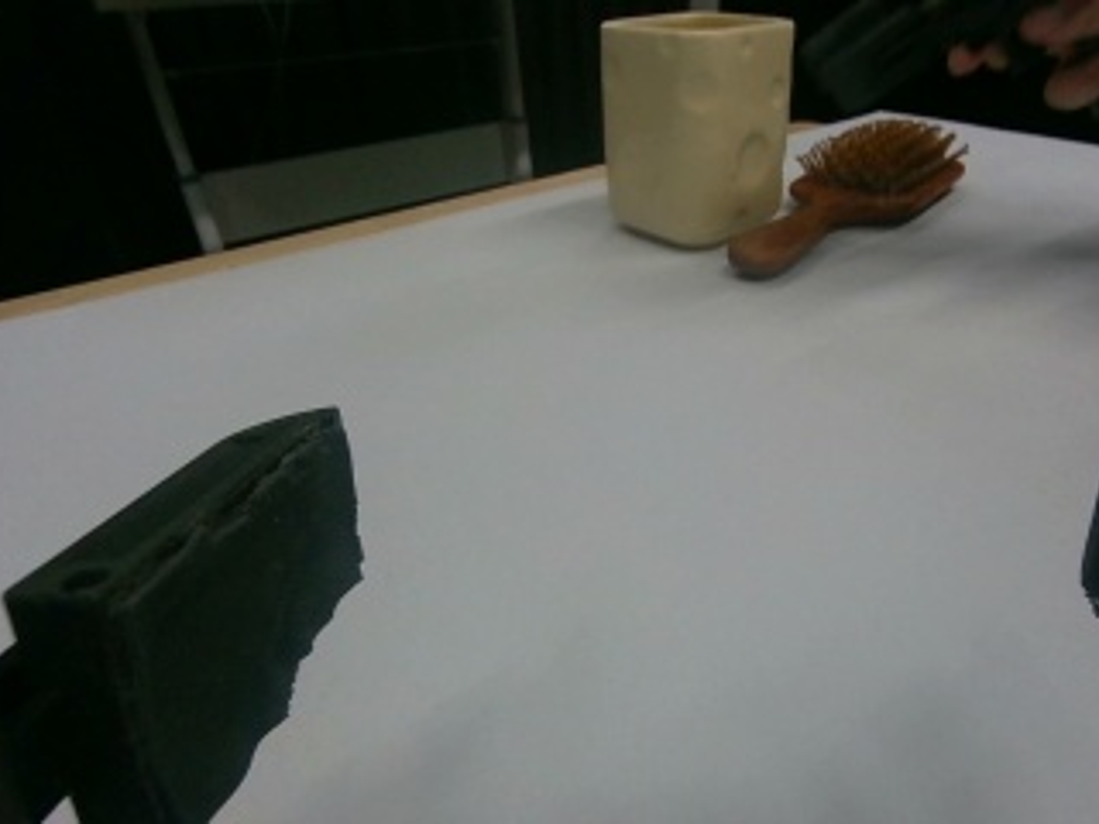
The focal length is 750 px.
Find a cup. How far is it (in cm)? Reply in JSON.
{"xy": [695, 63], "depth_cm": 35.8}
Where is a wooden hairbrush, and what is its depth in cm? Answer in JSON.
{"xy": [884, 169], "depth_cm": 44.9}
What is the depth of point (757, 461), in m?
0.249
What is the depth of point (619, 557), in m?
0.212
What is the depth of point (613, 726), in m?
0.166
